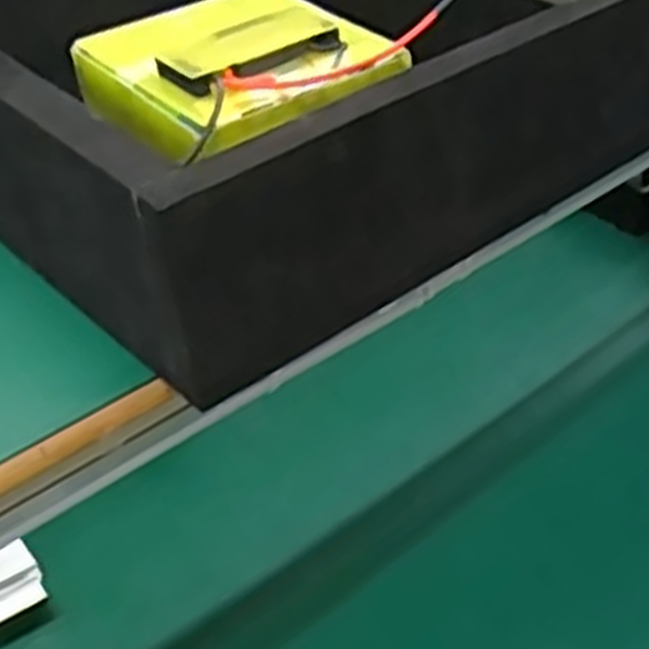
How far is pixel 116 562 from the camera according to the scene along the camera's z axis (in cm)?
98.5

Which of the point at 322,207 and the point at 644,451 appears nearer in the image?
the point at 322,207

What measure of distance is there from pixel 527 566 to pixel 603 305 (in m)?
0.449

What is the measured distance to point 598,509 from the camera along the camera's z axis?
3.215ft

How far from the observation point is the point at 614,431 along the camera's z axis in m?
1.085

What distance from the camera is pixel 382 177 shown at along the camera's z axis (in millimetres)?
492

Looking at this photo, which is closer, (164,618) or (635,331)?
(164,618)

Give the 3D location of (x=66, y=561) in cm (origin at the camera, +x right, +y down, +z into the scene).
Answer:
(-25.3, 23.5, 99.0)

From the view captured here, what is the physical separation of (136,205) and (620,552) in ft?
2.279

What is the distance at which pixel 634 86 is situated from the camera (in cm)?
59.6

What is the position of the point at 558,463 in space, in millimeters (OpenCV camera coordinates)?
(255, 152, 1046)

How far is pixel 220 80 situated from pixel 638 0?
0.244 m

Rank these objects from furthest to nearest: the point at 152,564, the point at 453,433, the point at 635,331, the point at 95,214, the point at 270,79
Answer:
1. the point at 635,331
2. the point at 453,433
3. the point at 152,564
4. the point at 270,79
5. the point at 95,214

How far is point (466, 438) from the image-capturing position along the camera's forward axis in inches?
43.77

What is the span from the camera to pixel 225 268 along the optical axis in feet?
1.426

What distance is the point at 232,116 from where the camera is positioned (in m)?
0.521

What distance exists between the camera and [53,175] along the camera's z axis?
0.480 metres

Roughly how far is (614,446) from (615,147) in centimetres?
53.2

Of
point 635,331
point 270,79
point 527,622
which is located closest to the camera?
point 270,79

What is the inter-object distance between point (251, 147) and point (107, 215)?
2.77 inches

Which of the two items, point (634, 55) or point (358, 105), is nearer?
point (358, 105)

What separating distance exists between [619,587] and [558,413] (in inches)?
10.90

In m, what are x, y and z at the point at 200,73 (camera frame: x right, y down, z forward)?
(-0.065, -0.133, 0.540)
